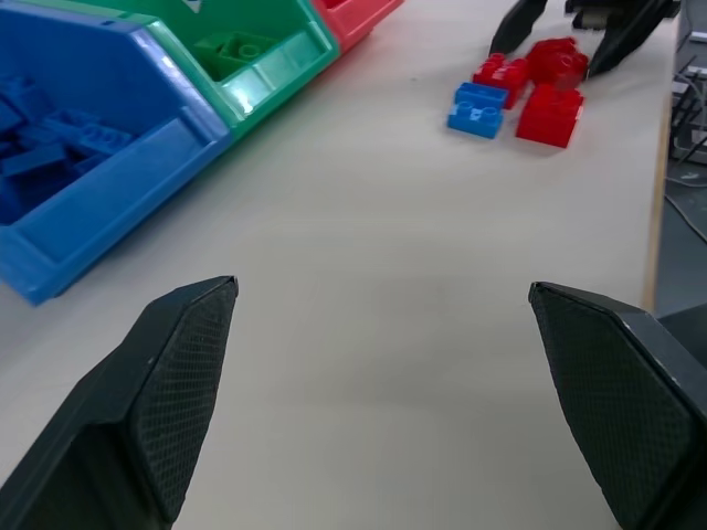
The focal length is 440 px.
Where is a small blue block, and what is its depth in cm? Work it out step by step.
Position in the image: (479, 120)
Edge pixels: (451, 112), (501, 125)
Size in the image = √((501 − 451)² + (125 − 112)²) = 52 px
Real size ≈ 3.3 cm
Distance = focal length × real size ÷ size in the image = 440 × 3.3 ÷ 52 = 27.9 cm
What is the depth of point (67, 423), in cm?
5.6
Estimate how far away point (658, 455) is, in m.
0.061
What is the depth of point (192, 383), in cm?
7.5
